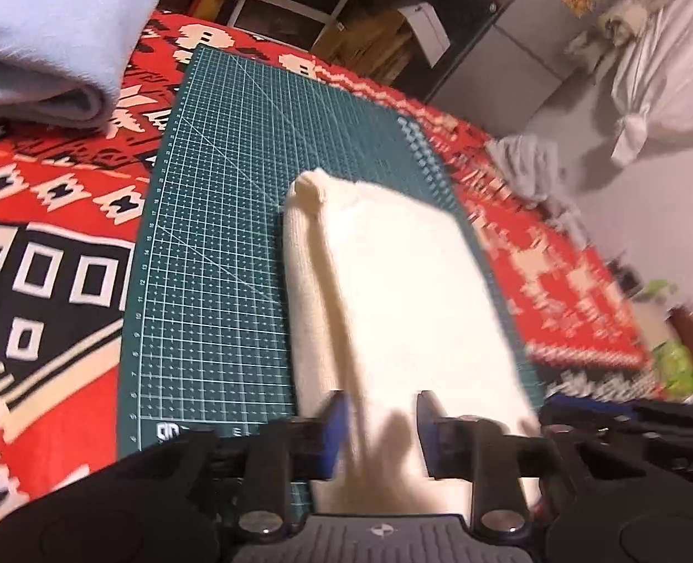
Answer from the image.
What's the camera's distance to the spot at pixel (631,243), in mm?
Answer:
About 1317 millimetres.
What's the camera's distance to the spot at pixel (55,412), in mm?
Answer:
About 137 millimetres.
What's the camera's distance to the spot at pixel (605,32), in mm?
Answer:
About 1192 millimetres.
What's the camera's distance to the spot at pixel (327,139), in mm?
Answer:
About 369 millimetres.
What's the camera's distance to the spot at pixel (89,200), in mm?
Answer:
About 206 millimetres.
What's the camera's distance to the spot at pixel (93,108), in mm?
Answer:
About 216 millimetres.
